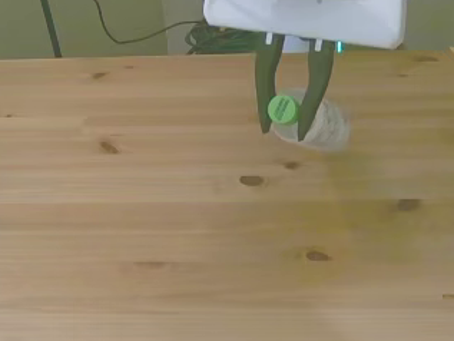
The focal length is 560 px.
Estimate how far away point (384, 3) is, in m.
0.503
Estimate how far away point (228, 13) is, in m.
0.569
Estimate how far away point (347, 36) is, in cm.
51.9
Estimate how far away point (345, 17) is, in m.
0.518
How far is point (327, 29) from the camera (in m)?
0.526
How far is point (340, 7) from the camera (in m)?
0.521
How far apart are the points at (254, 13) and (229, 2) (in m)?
0.030
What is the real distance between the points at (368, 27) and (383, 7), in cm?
2.1
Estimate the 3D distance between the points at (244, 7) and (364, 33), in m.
0.123
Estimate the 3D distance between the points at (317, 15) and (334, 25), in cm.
1.9
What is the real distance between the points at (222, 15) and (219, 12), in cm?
0.4
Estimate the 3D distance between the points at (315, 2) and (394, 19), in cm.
7.5
